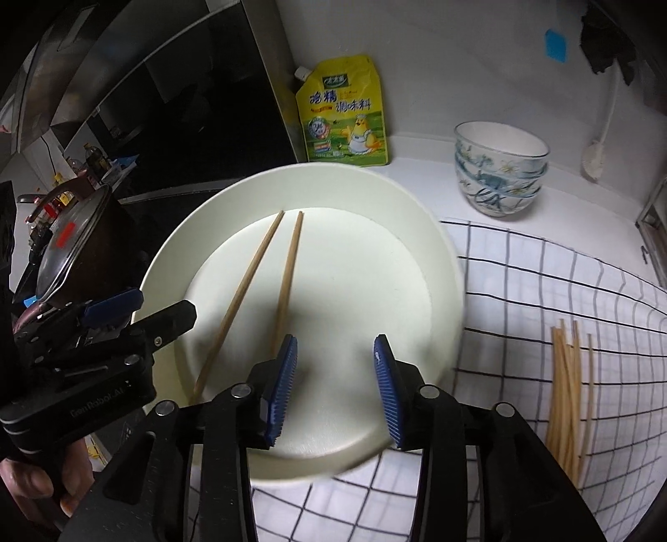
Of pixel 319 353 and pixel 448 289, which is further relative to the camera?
pixel 319 353

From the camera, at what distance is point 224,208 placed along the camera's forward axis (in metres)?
0.27

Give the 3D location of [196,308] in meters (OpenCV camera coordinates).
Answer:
(-0.151, 0.026, 0.250)

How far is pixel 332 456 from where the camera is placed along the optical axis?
0.15m

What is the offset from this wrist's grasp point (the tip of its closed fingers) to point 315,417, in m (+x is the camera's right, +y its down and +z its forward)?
(-0.016, 0.065, 0.048)

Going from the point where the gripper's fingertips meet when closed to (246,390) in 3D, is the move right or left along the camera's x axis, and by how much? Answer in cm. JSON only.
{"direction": "left", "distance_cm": 3.0}

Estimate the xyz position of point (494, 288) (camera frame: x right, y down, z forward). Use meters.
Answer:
(0.161, 0.005, 0.225)

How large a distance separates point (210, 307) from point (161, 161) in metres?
0.39

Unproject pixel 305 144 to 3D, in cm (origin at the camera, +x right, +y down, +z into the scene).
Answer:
(-4.7, -21.7, 35.7)

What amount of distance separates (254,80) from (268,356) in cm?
32.1

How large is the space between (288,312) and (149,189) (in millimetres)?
548

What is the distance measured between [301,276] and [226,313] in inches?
3.34

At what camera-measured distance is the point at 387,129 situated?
33.5 cm

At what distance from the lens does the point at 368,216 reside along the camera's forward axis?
0.865 feet

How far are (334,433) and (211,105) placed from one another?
0.42m

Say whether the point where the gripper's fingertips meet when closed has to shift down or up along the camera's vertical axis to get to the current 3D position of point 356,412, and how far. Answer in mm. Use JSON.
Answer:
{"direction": "down", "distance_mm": 59}

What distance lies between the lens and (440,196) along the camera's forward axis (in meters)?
0.31

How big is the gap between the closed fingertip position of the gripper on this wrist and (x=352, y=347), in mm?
75

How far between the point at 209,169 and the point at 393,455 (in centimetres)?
49.3

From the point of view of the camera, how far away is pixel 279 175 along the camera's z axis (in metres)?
0.26

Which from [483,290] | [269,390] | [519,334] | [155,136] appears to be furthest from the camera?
[155,136]

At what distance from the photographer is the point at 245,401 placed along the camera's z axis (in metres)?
0.07

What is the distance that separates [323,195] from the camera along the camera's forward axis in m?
0.27

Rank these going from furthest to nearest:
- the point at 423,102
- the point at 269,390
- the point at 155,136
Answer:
the point at 155,136
the point at 423,102
the point at 269,390

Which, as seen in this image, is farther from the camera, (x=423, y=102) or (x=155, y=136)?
(x=155, y=136)

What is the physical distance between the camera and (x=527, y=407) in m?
0.16

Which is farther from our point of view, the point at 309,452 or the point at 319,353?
the point at 319,353
